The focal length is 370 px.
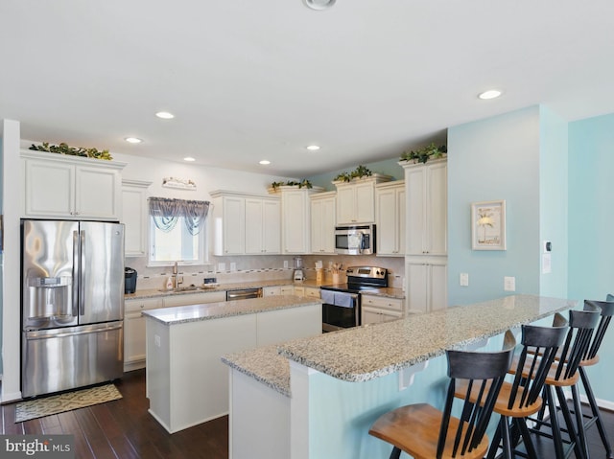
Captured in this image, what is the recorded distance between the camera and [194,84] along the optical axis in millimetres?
2654

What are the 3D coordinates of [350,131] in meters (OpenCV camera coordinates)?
(0.45, -1.00, 3.80)

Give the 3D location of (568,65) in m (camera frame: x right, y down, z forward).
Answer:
(1.66, -1.04, 2.37)

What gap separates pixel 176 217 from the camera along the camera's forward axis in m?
5.28

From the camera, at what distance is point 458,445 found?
1.38 m

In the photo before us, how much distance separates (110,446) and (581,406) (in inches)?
155

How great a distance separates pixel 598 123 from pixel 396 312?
269 cm

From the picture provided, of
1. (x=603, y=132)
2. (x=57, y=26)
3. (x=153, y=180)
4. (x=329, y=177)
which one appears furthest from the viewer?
(x=329, y=177)

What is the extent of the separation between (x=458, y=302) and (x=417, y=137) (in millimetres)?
1753

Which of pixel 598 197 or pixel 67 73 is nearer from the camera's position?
pixel 67 73

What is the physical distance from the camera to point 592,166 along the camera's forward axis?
3.41 metres

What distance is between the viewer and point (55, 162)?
377 cm

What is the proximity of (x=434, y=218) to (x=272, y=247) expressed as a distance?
9.09 feet

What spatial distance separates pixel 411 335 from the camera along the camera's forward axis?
68.1 inches

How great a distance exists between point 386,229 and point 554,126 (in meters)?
2.12

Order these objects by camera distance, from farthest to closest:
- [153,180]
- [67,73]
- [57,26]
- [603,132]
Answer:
1. [153,180]
2. [603,132]
3. [67,73]
4. [57,26]

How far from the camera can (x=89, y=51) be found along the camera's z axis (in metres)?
2.19

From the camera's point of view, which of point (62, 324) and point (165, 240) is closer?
point (62, 324)

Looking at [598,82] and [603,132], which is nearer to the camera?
[598,82]

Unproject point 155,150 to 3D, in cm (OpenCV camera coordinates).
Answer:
(-185, -96, 456)

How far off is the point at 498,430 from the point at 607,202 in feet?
8.19

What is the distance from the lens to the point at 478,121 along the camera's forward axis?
11.0ft

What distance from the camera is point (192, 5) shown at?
5.82 feet
